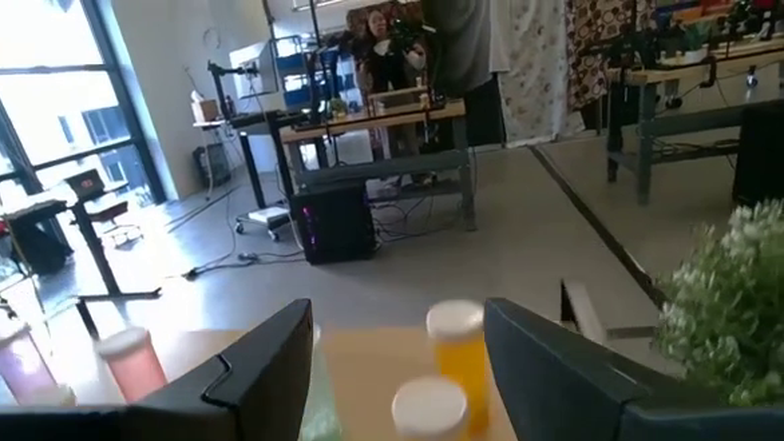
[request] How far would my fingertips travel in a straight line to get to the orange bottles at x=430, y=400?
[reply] Around 6.1 centimetres to the orange bottles at x=430, y=400.
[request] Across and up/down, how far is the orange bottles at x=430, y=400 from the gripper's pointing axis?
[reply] Move the gripper 1.3 centimetres right and 5.2 centimetres down.
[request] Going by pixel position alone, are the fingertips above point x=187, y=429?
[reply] Yes.
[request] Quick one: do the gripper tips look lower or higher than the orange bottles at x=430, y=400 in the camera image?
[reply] The gripper tips are higher in the camera image.
